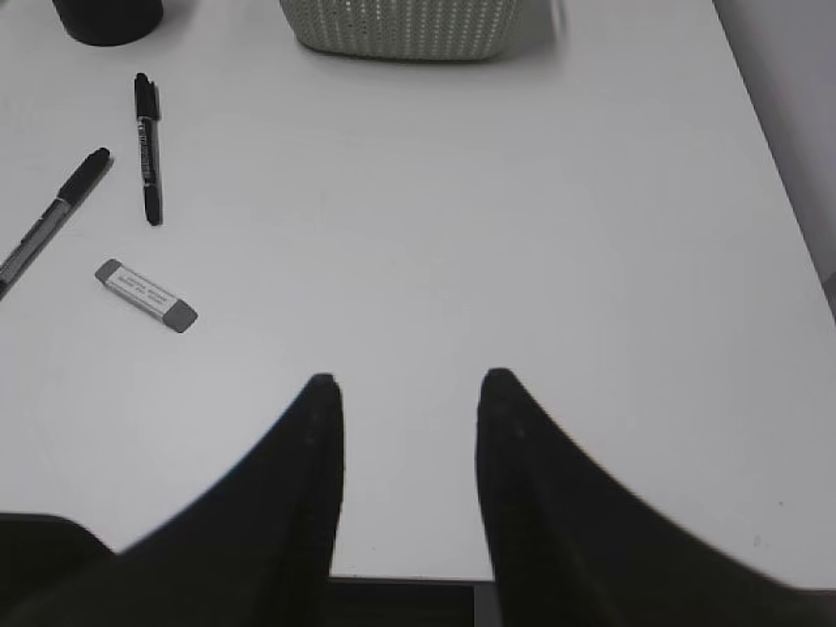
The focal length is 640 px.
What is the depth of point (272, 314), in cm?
36.5
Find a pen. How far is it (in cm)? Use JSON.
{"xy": [149, 146], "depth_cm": 42.2}
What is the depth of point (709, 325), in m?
0.37
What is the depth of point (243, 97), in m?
0.46
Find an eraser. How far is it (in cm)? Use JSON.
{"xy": [145, 297], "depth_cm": 35.5}
